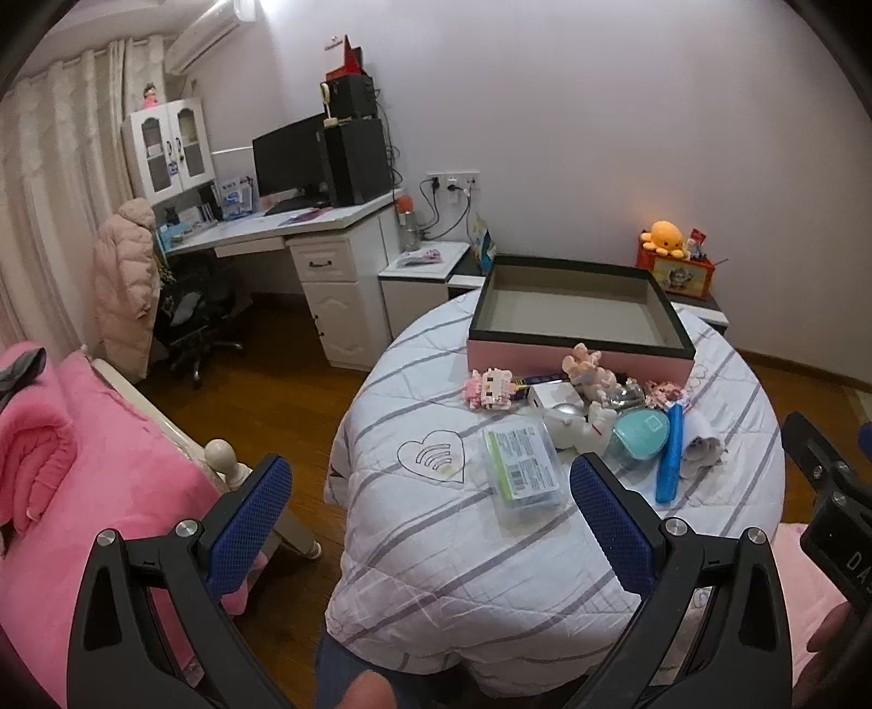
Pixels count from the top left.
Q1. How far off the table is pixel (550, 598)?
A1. Its height is 0 centimetres.

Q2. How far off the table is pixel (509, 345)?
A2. Its height is 4 centimetres.

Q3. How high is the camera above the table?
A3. It's 27 centimetres up.

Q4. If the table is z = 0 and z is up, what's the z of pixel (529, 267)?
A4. Its height is 3 centimetres.

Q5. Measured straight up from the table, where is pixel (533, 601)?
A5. It's 0 centimetres up.

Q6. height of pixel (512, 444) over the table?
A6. It's 3 centimetres up.

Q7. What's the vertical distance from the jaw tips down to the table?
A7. The tips are 16 centimetres up.

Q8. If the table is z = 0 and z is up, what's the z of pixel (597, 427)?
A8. It's 4 centimetres up.

